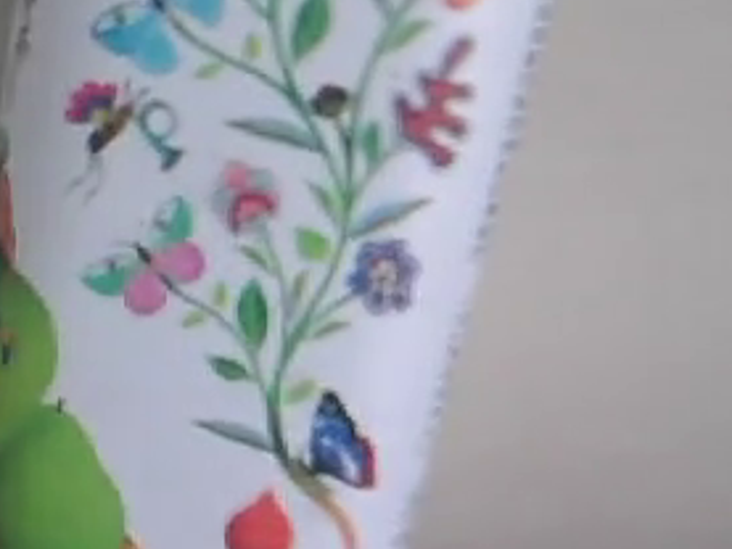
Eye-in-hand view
The 3D distance between the point at (537, 299) and the point at (550, 518) comes to four centimetres.
The point at (508, 516) and the point at (725, 486) sit about three centimetres from each other.
Taking depth into account, the point at (585, 228) and the point at (638, 502) are four centimetres apart.
